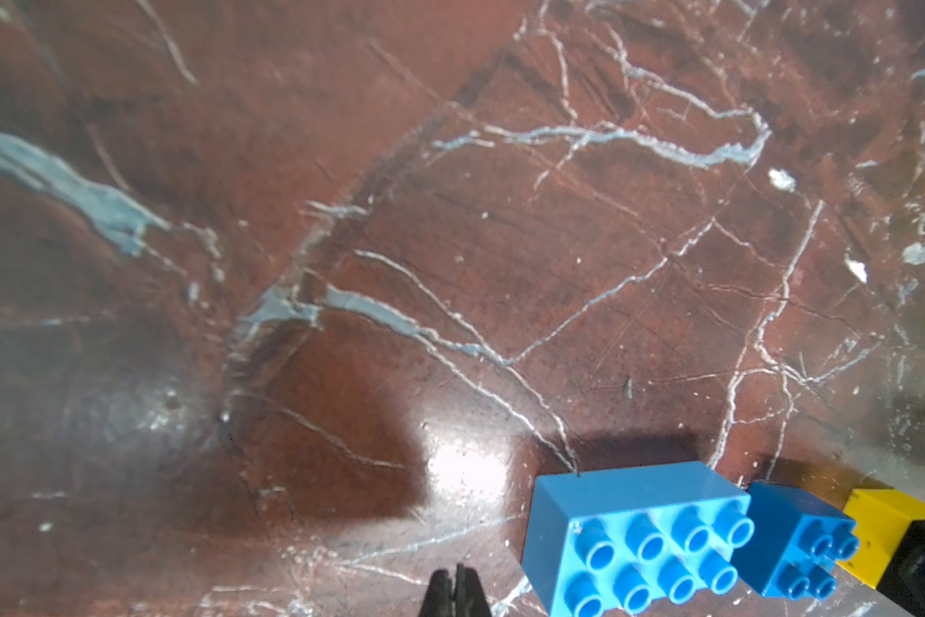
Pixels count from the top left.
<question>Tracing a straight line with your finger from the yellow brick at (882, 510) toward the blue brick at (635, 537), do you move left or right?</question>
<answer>left</answer>
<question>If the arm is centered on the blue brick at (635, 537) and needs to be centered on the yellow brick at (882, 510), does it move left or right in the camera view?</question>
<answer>right</answer>
